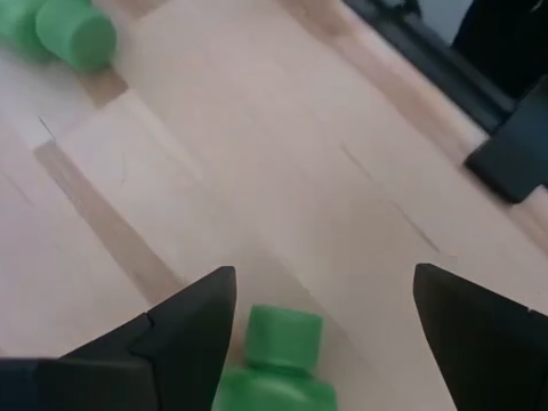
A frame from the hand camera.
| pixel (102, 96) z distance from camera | 6.0 inches |
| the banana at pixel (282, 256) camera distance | Not in view |
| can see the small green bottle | YES |
